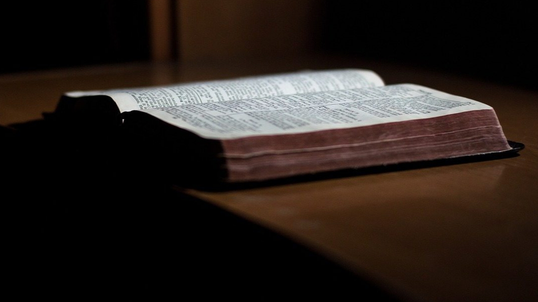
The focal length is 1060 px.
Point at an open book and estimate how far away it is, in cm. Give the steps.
Position in the image: (294, 123)
Edges: (58, 110), (499, 126)
Apparent size = √((499 - 58)² + (126 - 110)²) = 441 px
True size ≈ 27.0 cm
Depth = focal length × true size / apparent size = 1060 × 27.0 / 441 = 64.9 cm
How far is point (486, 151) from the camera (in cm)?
66.5
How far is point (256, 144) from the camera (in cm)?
59.1
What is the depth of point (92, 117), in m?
0.721
